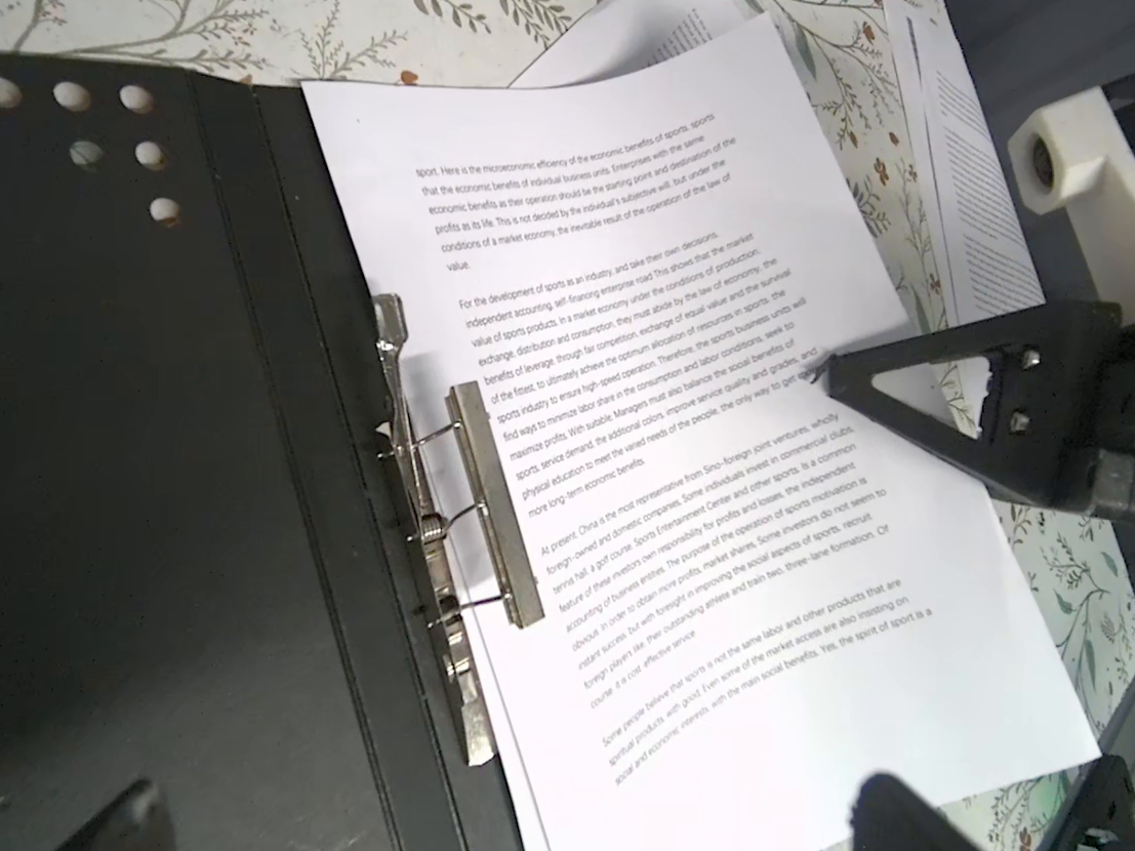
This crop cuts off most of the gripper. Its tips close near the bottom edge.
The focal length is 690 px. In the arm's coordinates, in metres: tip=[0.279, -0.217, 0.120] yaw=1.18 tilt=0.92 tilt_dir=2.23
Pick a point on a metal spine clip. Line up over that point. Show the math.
Metal spine clip: at (465, 428)
Where the gripper would land: (285, 743)
Offset right in the picture ≈ 0.037 m
Offset up in the picture ≈ 0.078 m
Picture right, in the arm's axes = (cos(yaw), sin(yaw)) = (cos(1.18), sin(1.18)) = (0.381, 0.925)
Picture up, in the arm's axes = (-sin(yaw), cos(yaw)) = (-0.925, 0.381)
Move = offset right × picture right + offset up × picture up = 0.037 × (0.381, 0.925) + 0.078 × (-0.925, 0.381) = (-0.058, 0.064) m
Goal = tip + move = (0.279, -0.217) + (-0.058, 0.064) = (0.221, -0.153) m
Distance to move = √((-0.058)² + 0.064²) = 0.086 m
Lined up before the move (within 0.02 m)? 0.086 ≥ 0.02, so no
